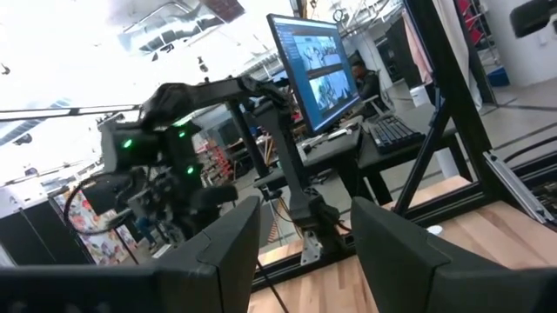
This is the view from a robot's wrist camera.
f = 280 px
- Tell me the distance from the viewpoint to pixel (171, 24). Report lengths in m. Answer in JSON.
- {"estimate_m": 4.01}
- What distance is pixel (187, 185) from the camera at, in m? Answer in JSON.
- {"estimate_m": 0.42}
- Length of the straight line joining pixel (141, 49) and pixel (187, 185), in m? Answer in JSON.
- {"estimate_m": 4.36}
- What is the distance between the camera and pixel (167, 40), in m? Answer in JSON.
- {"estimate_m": 4.16}
